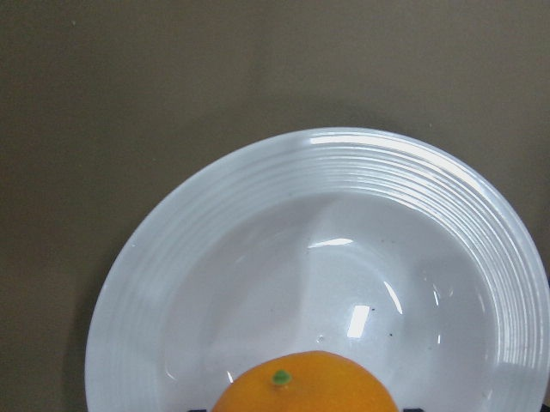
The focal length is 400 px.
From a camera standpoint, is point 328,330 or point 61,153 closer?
point 61,153

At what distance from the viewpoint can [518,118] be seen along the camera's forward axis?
21.7 centimetres

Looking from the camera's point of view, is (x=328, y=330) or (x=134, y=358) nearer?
(x=134, y=358)

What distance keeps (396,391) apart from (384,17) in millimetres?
199

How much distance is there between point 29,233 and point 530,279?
0.801 ft

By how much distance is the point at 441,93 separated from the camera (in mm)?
210

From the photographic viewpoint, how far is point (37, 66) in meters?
0.18

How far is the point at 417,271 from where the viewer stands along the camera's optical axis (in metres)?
0.21

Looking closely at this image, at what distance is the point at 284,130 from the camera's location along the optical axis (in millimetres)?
202

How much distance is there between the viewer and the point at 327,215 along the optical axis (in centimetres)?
18.5

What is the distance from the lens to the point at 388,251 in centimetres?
20.6

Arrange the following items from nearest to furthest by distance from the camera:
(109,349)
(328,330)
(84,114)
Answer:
(109,349), (84,114), (328,330)

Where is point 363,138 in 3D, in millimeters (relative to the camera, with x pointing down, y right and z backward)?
(-29, 38, -170)

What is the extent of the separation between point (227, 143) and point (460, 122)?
0.12 meters

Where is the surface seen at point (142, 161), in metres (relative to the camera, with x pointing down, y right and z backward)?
(-0.022, -0.065, -0.195)

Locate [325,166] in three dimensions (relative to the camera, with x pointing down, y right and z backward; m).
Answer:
(-0.018, 0.021, -0.171)

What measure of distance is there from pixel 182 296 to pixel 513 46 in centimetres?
21.3

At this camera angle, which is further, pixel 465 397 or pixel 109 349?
pixel 465 397

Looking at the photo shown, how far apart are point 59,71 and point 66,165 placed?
0.142 feet

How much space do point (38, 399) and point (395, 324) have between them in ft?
0.62

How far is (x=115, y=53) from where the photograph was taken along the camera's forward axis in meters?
0.19

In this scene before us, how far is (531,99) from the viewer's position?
0.22 metres

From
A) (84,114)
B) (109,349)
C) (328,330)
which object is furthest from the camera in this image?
(328,330)
